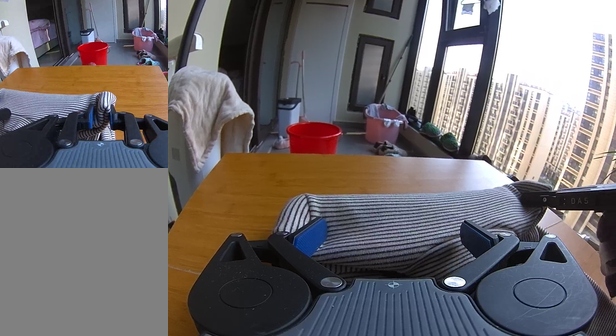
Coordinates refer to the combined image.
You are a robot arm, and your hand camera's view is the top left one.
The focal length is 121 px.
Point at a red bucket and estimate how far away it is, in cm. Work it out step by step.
Pixel: (93, 53)
Endpoints: (79, 53), (107, 53)
Apparent size = 107 - 79 = 28 px
True size ~ 29.3 cm
Distance = focal length * true size / apparent size = 121 * 29.3 / 28 = 126.6 cm
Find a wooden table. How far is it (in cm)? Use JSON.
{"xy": [83, 79], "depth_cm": 33.1}
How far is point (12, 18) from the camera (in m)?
0.62
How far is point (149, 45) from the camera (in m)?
1.73
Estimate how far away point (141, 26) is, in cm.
216.2
